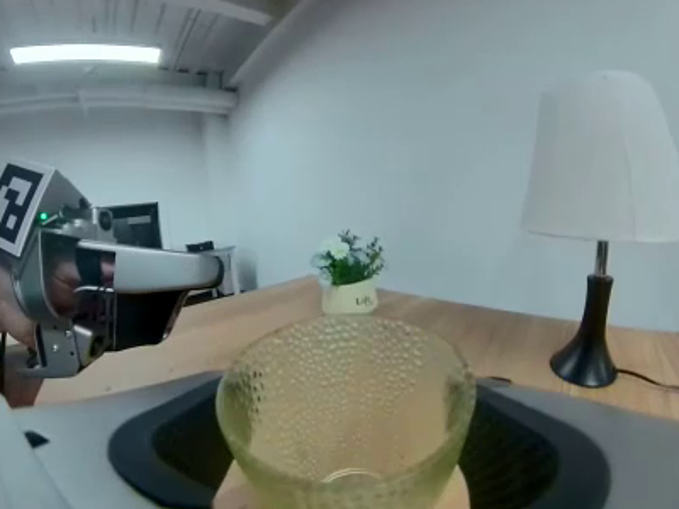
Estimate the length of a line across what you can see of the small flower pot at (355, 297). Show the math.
Actual size ≈ 11.2 cm
Edge pixels: (323, 296), (375, 296)
Apparent size = 375 − 323 = 52 px
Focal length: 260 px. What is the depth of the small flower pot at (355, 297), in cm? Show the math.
Depth = focal length × actual size / apparent size = 260 × 11.2 / 52 = 56.0 cm
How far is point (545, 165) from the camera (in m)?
0.220
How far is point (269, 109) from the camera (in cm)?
196.5
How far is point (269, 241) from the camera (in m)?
2.283
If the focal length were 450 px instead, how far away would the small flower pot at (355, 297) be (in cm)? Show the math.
Depth = focal length × actual size / apparent size = 450 × 11.2 / 52 = 96.9 cm
